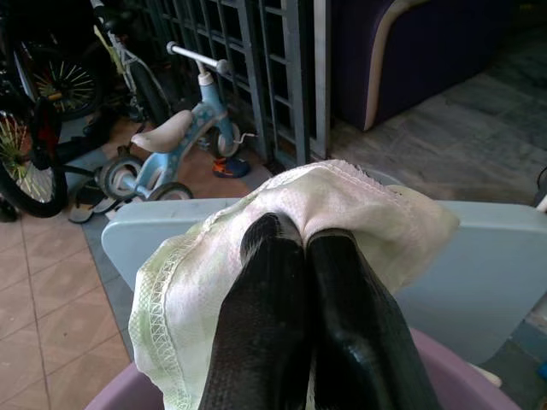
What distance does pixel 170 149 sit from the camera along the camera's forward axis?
3.777ft

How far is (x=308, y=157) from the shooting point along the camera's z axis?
1164mm

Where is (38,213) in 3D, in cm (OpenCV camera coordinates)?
(-80.6, 4.1, 117.9)

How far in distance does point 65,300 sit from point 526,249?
3.787ft

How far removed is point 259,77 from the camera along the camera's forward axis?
3.729 ft

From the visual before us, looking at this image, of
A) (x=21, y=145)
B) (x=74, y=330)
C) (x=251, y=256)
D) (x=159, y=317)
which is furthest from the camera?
(x=21, y=145)

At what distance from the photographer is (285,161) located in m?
1.285

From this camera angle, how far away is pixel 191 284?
116 millimetres

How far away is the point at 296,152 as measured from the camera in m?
1.241

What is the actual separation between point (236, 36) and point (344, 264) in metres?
1.277

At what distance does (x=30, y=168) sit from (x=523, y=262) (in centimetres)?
144.0

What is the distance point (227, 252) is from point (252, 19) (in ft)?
3.534

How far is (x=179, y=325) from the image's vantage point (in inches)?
4.66

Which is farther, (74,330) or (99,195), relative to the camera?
(99,195)

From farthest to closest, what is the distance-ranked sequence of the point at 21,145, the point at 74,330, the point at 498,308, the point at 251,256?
the point at 21,145 > the point at 74,330 > the point at 498,308 > the point at 251,256

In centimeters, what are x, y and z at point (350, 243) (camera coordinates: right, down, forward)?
(1.7, 0.9, 7.4)

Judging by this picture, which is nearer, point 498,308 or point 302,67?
point 498,308

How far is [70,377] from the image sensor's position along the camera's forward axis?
0.879 metres

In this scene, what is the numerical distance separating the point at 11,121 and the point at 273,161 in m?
0.925

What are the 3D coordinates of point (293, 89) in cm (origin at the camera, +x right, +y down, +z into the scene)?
(6.0, -33.7, 103.3)

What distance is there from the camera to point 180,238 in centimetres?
13.0

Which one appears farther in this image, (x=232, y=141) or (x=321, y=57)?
(x=232, y=141)

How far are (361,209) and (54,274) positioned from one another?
1.275 metres
